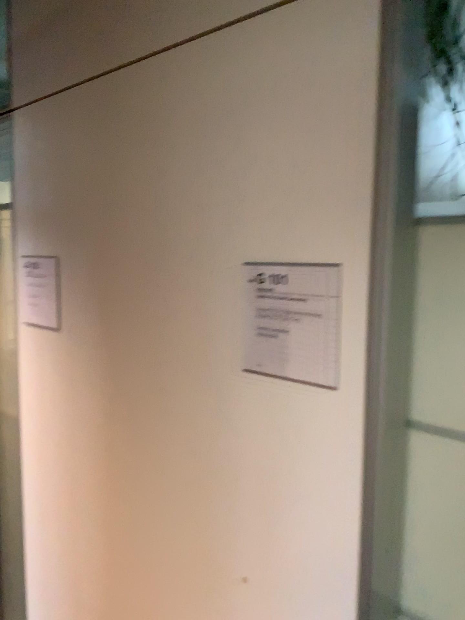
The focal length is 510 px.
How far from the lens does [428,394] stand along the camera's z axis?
34.4 inches

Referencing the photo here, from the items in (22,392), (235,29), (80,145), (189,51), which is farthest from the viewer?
(22,392)

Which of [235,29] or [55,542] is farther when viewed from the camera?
[55,542]

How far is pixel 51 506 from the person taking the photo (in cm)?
167

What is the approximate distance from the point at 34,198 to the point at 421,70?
4.03 ft

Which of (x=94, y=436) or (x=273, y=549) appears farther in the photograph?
(x=94, y=436)

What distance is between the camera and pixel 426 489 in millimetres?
886

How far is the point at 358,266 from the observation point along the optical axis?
2.74 feet

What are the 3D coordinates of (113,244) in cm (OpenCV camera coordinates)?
(-30, -15, 131)

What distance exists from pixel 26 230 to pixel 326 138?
1.15 metres

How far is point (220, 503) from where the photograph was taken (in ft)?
3.58

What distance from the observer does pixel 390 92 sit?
2.55 ft

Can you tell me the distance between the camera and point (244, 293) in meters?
1.00

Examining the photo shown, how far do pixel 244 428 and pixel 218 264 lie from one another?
33 cm

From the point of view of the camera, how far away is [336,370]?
2.87ft

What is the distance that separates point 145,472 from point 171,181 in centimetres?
71

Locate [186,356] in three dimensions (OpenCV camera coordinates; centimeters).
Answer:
(-10, 12, 113)

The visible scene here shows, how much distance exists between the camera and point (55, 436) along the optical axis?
5.27ft

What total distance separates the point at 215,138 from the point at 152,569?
1.04 m

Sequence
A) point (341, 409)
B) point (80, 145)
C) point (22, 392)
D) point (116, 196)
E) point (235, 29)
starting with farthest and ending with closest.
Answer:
point (22, 392) → point (80, 145) → point (116, 196) → point (235, 29) → point (341, 409)

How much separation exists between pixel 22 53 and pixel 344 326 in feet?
4.55

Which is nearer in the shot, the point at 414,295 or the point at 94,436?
the point at 414,295

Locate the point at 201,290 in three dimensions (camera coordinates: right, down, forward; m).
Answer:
(-0.06, -0.03, 1.08)
